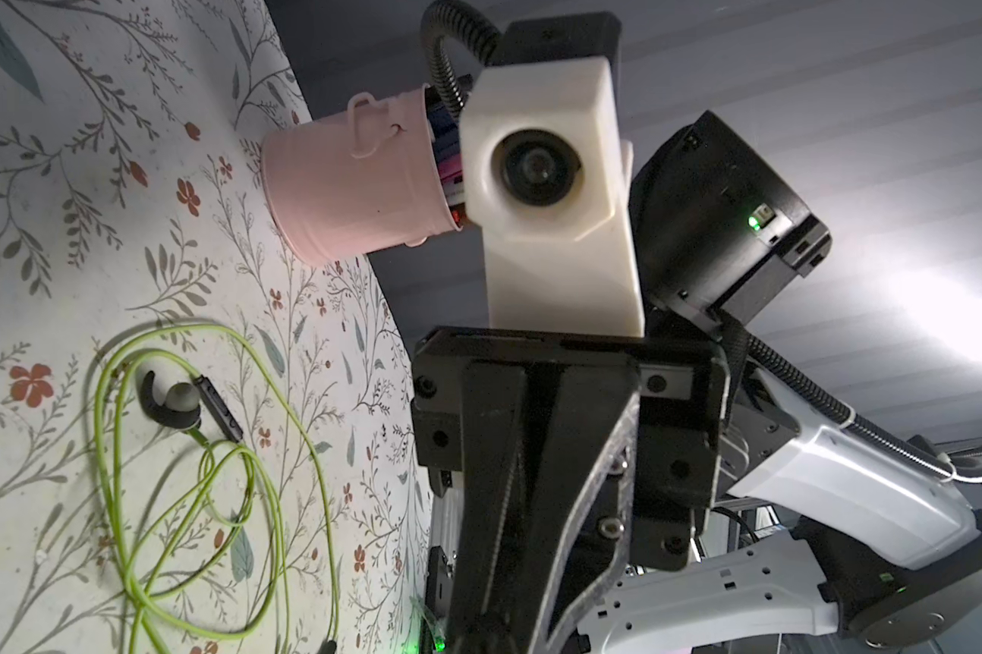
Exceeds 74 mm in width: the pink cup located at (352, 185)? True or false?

true

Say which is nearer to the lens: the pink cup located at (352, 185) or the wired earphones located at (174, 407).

the wired earphones

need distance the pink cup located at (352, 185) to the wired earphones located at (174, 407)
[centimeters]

18 cm

